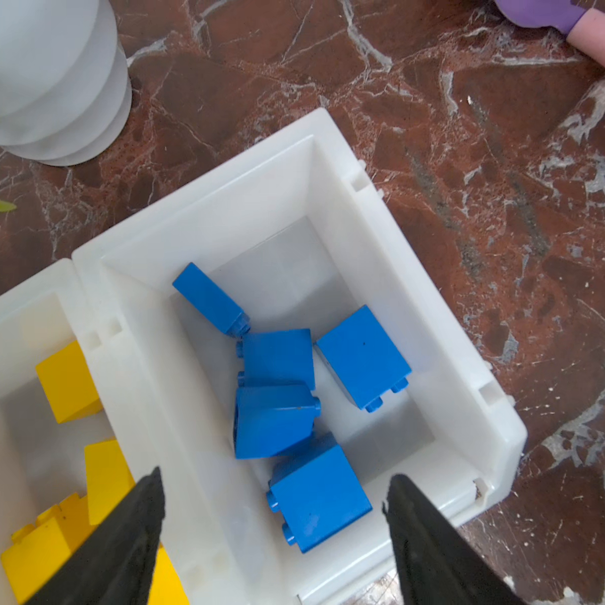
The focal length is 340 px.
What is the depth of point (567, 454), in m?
0.190
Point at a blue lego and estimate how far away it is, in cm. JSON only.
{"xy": [362, 356], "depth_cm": 17.1}
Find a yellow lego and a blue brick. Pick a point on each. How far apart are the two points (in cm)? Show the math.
Yellow lego: pixel (66, 383), depth ≈ 17.7 cm
Blue brick: pixel (318, 496), depth ≈ 16.2 cm
Gap across the image ≈ 13.7 cm
Depth gap = 17.7 - 16.2 = 1.5 cm
Straight-line distance = √(gap across the image² + depth gap²) = √(13.7² + 1.5²) = 13.8 cm
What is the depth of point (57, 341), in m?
0.177
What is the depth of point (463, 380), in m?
0.125
